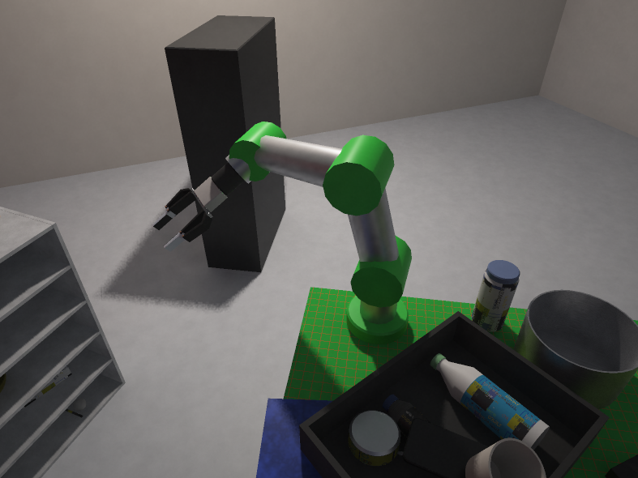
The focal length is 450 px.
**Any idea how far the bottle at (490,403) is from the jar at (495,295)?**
~0.226 m

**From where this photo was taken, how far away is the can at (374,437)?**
~0.724 m

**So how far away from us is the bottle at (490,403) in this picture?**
~0.751 m

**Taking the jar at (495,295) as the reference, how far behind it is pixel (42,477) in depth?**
~0.541 m

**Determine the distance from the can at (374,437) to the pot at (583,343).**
~0.515 m

